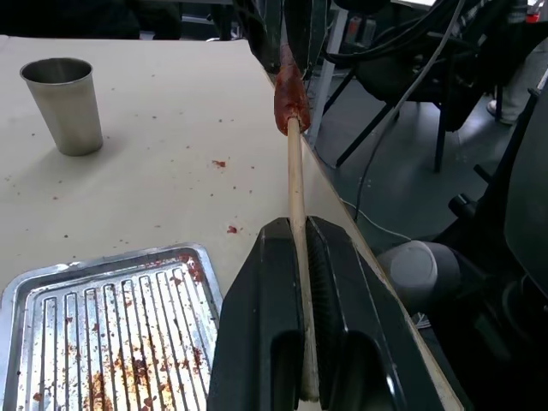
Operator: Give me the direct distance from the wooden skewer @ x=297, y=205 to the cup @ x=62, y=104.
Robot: 31.2cm
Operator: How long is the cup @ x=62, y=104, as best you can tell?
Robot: 9.7cm
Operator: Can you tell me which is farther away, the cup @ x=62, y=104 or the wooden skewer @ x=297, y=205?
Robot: the cup
